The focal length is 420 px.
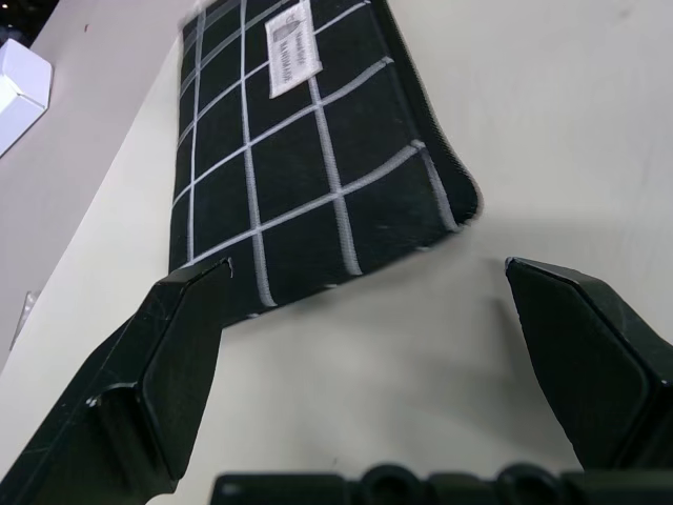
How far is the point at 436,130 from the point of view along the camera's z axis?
124mm

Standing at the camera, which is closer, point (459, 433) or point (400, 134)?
point (459, 433)

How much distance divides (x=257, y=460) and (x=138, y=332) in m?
0.079

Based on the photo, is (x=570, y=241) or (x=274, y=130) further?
(x=274, y=130)

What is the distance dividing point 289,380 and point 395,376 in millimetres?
36

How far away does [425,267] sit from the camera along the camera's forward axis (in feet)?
0.400

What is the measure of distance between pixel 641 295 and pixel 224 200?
0.138 meters

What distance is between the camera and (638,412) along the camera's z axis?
6.1cm

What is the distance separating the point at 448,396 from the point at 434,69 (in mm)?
112

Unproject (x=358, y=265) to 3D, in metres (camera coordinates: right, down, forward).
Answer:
(0.007, 0.005, 0.125)

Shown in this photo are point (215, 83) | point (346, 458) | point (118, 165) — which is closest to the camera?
point (346, 458)

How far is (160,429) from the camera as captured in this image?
0.064 meters

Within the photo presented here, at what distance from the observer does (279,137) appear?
0.522 feet

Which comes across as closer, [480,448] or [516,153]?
[480,448]

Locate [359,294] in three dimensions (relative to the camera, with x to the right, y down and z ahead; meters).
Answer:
(0.007, 0.014, 0.131)

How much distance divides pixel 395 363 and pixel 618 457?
0.194 ft

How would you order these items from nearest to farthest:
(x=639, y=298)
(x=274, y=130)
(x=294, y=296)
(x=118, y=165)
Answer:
(x=639, y=298) < (x=294, y=296) < (x=274, y=130) < (x=118, y=165)

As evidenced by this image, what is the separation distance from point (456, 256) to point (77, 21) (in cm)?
55.0

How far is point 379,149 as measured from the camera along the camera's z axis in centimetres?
13.1

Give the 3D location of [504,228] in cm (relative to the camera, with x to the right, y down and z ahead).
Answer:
(4.6, -0.5, 11.4)

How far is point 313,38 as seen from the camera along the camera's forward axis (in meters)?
0.169

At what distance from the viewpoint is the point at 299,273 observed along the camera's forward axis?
0.442 ft

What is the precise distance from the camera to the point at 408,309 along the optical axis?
0.120 metres
